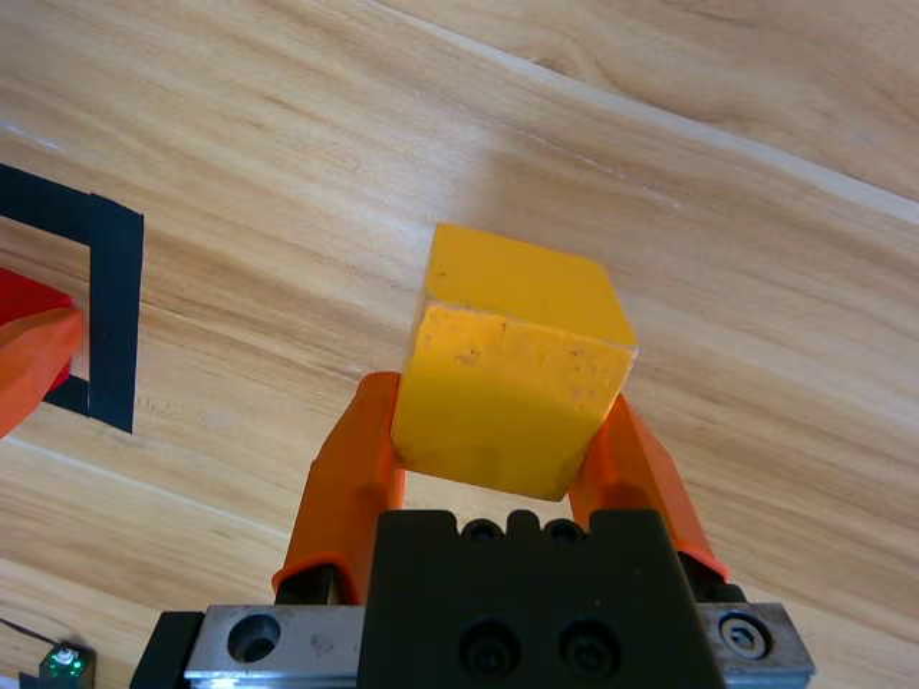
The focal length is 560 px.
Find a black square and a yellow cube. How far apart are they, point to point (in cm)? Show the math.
Black square: at (114, 307), depth: about 21.6 cm
Yellow cube: at (510, 361), depth: about 10.7 cm
Offset in the image plane: about 14.4 cm
Depth offset = 21.6 - 10.7 = 10.9 cm
Straight-line distance = sqrt(offset in the image plane^2 + depth offset^2) = sqrt(14.4^2 + 10.9^2) = 18.1 cm
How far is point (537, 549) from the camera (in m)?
0.077
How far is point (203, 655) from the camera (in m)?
0.075
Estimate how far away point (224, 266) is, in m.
0.201
